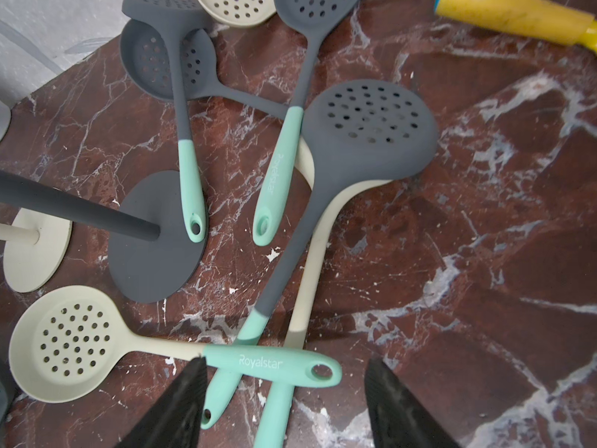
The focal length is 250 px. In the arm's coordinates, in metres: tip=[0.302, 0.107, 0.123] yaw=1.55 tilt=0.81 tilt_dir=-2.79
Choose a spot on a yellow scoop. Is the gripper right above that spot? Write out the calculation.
Yellow scoop: pixel (539, 19)
Going straight down, the gripper lands at: (337, 335)
Gap right in the image: about 0.160 m
Gap up in the image: about 0.210 m
Image right, in the arm's axes = (cos(yaw), sin(yaw)) = (cos(1.55), sin(1.55)) = (0.021, 1.000)
Image up, in the arm's axes = (-sin(yaw), cos(yaw)) = (-1.000, 0.021)
Move = gap right * image right + gap up * image up = 0.160 * (0.021, 1.000) + 0.210 * (-1.000, 0.021) = (-0.207, 0.164) m
New position = tip + move = (0.302, 0.107) + (-0.207, 0.164) = (0.095, 0.271) m
Distance to move = sqrt((-0.207)^2 + 0.164^2) = 0.264 m
Lined up (within 0.02 m)? 0.264 >= 0.02, so no
